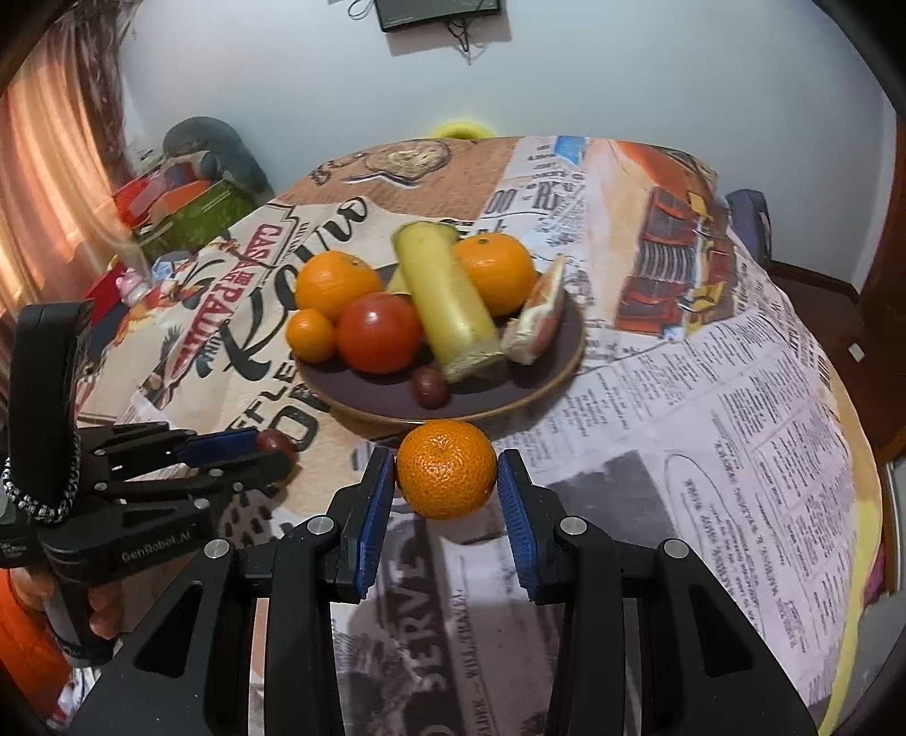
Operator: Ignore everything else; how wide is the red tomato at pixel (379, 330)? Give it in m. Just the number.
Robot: 0.049
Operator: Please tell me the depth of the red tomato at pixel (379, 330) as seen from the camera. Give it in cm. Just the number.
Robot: 18.6
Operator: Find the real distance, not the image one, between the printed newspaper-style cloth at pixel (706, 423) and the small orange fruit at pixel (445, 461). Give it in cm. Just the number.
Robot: 15.1
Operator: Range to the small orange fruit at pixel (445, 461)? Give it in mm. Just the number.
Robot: 112
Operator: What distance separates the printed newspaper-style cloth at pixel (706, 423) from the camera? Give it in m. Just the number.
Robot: 0.153
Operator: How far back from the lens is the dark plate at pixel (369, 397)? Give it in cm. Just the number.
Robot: 18.8
